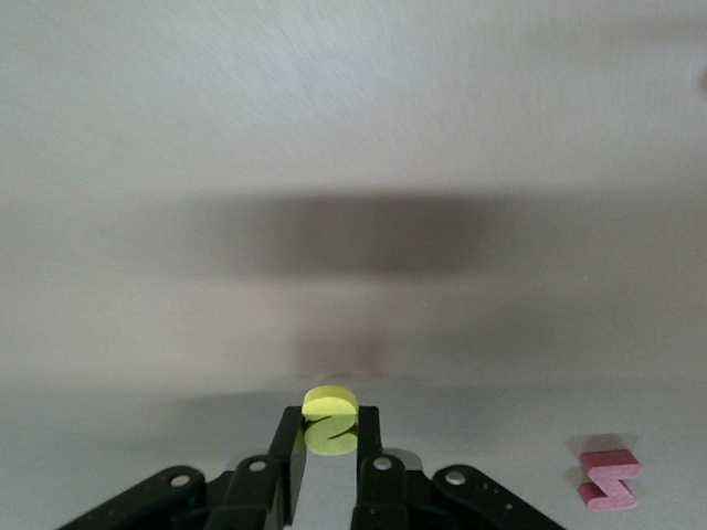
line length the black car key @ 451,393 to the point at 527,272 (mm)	Black car key not visible.
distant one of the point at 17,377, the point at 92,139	point at 17,377
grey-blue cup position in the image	Grey-blue cup not visible.
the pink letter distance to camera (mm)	175
